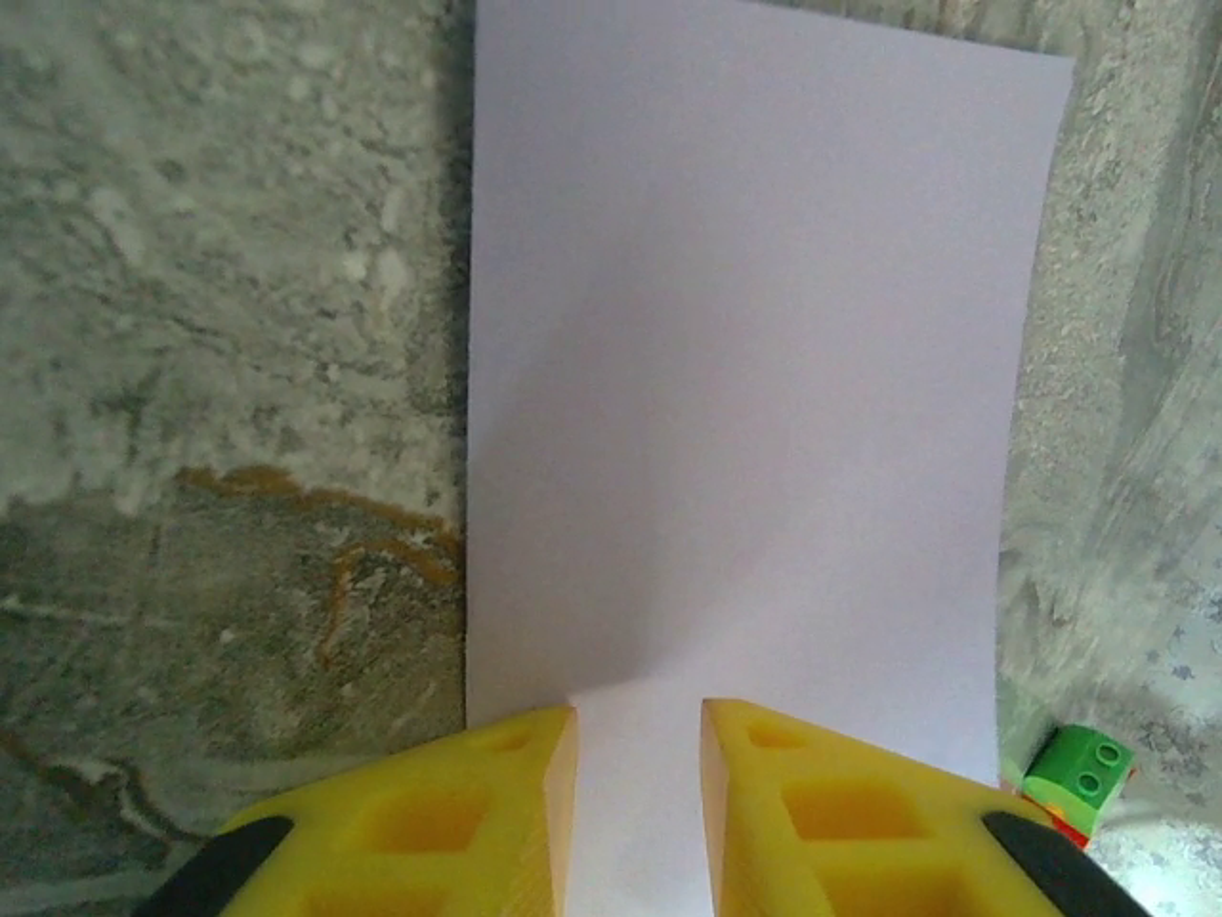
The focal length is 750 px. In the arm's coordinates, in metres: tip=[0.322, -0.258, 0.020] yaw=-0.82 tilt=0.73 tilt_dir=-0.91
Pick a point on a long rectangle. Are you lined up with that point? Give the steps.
Long rectangle: pixel (745, 344)
Where the gripper would land, going straight down: (612, 724)
Offset right in the picture ~ 0.019 m
Offset up in the picture ~ 0.047 m
Picture right, in the arm's axes = (cos(yaw), sin(yaw)) = (cos(-0.82), sin(-0.82)) = (0.682, -0.731)
Picture up, in the arm's axes = (-sin(yaw), cos(yaw)) = (0.731, 0.682)
Move = offset right * picture right + offset up * picture up = 0.019 * (0.682, -0.731) + 0.047 * (0.731, 0.682) = (0.047, 0.018) m
Goal = tip + move = (0.322, -0.258) + (0.047, 0.018) = (0.369, -0.240) m
Length of the move = sqrt(0.047**2 + 0.018**2) = 0.050 m
Lined up (within 0.02 m)? 0.050 >= 0.02, so no
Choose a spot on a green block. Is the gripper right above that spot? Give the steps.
Green block: pixel (1079, 765)
Where the gripper would land, going straight down: (612, 724)
Offset right in the picture ~ 0.254 m
Offset up in the picture ~ -0.203 m
Picture right, in the arm's axes = (cos(yaw), sin(yaw)) = (cos(-0.82), sin(-0.82)) = (0.682, -0.731)
Picture up, in the arm's axes = (-sin(yaw), cos(yaw)) = (0.731, 0.682)
Move = offset right * picture right + offset up * picture up = 0.254 * (0.682, -0.731) + (-0.203) * (0.731, 0.682) = (0.025, -0.324) m
Goal = tip + move = (0.322, -0.258) + (0.025, -0.324) = (0.347, -0.582) m
Length of the move = sqrt(0.025**2 + (-0.324)**2) = 0.325 m
Lined up (within 0.02 m)? 0.325 >= 0.02, so no
